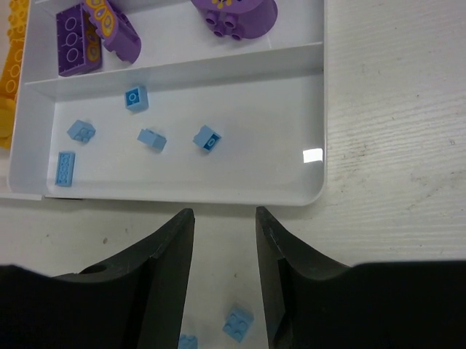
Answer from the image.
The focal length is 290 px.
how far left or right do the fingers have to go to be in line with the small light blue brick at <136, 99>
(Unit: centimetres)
8 centimetres left.

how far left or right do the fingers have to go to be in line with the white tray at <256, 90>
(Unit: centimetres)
2 centimetres right.

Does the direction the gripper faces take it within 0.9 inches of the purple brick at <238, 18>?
No.

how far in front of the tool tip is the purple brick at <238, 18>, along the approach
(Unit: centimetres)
Approx. 14 centimetres.

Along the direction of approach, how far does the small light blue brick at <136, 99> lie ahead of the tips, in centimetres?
Approx. 13 centimetres.

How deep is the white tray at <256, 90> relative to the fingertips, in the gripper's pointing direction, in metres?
Approx. 0.11 metres.

